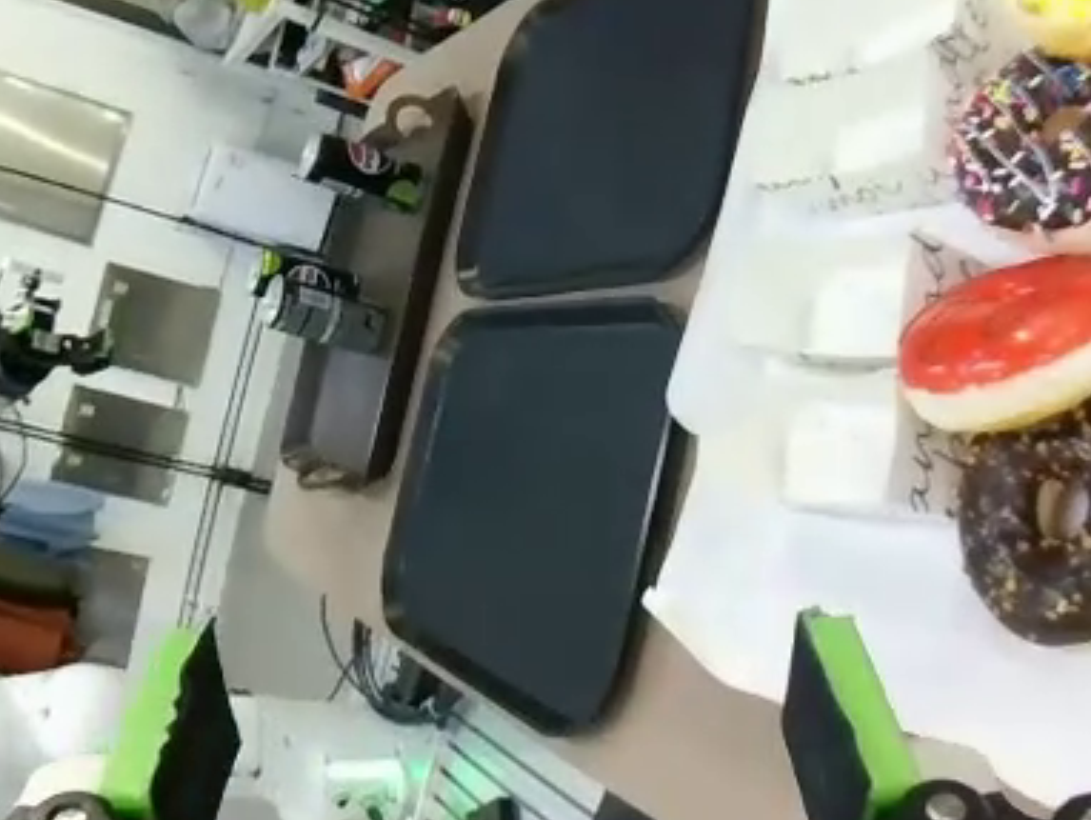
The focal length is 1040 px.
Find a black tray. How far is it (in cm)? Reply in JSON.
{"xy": [541, 470], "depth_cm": 64.8}
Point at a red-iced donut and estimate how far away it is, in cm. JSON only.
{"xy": [1029, 335], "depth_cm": 28.0}
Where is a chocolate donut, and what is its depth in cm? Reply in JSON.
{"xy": [1061, 590], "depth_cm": 28.9}
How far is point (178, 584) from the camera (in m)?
3.993
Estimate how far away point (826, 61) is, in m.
0.467
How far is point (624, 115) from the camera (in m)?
0.654
